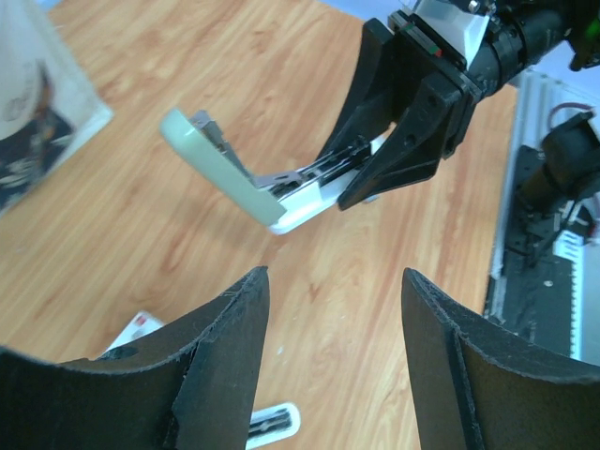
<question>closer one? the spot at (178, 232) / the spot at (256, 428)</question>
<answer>The spot at (256, 428).</answer>
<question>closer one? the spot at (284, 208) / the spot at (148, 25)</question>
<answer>The spot at (284, 208).</answer>
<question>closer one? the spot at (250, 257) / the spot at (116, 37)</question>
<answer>The spot at (250, 257).</answer>
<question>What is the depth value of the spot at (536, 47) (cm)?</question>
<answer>26.1 cm.</answer>
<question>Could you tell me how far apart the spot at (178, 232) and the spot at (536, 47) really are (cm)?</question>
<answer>39.0 cm.</answer>
